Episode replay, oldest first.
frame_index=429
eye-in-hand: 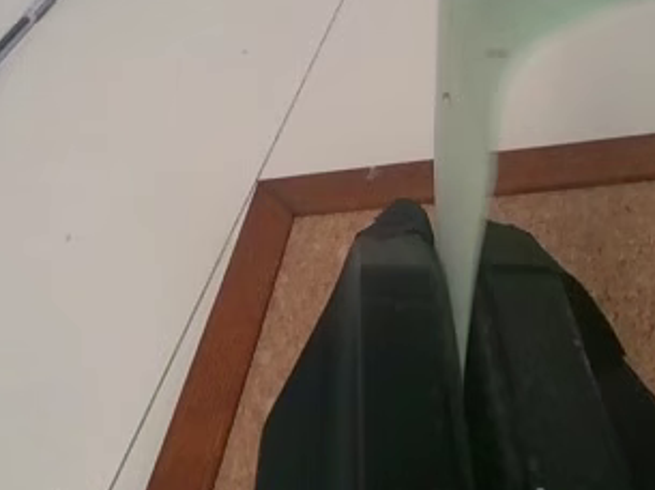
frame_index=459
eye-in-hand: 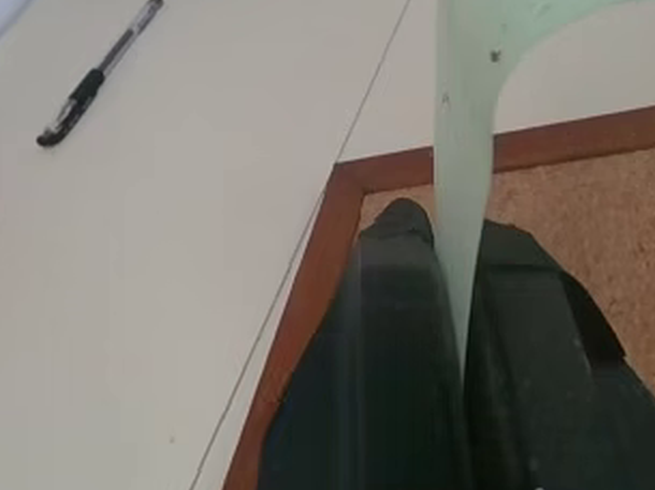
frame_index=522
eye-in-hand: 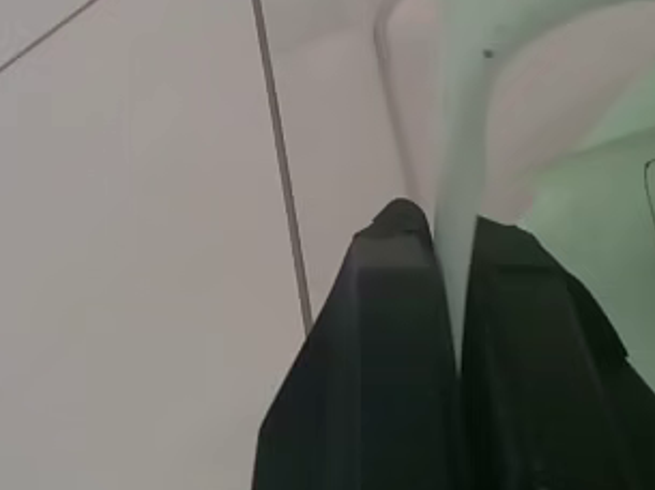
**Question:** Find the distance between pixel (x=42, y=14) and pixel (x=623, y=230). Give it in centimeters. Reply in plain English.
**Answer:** The distance of pixel (x=42, y=14) from pixel (x=623, y=230) is about 27.1 cm.

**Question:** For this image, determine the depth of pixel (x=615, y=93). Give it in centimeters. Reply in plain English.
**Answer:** The camera is separated from pixel (x=615, y=93) by 20.3 cm.

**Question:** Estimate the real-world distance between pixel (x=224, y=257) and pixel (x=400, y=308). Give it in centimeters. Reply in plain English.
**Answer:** distance from pixel (x=224, y=257) to pixel (x=400, y=308) is roughly 19.7 cm

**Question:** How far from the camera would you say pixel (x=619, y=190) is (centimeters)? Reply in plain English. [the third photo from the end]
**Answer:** Measured from the camera, pixel (x=619, y=190) is 23.6 cm away.

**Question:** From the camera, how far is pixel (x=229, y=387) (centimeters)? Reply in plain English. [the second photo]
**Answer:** The photo places pixel (x=229, y=387) at a depth of 28.9 cm.

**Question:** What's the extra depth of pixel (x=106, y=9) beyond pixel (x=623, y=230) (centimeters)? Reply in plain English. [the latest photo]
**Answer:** Along the optical axis, pixel (x=106, y=9) is offset behind pixel (x=623, y=230) by 15.9 cm.

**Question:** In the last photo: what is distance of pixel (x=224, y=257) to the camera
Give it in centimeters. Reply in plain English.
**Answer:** The z-distance from the camera to pixel (x=224, y=257) is 26.5 cm.

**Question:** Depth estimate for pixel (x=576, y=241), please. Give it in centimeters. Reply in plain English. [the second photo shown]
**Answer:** The photo places pixel (x=576, y=241) at a depth of 24.5 cm.

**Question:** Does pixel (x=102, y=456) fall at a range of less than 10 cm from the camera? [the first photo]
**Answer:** No

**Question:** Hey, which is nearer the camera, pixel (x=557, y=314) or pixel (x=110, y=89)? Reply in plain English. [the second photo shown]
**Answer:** Comparing how far pixel (x=557, y=314) and pixel (x=110, y=89) are from the camera, the nearer is pixel (x=557, y=314).

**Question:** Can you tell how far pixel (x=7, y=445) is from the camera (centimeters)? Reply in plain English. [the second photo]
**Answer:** The photo places pixel (x=7, y=445) at a depth of 32.4 cm.

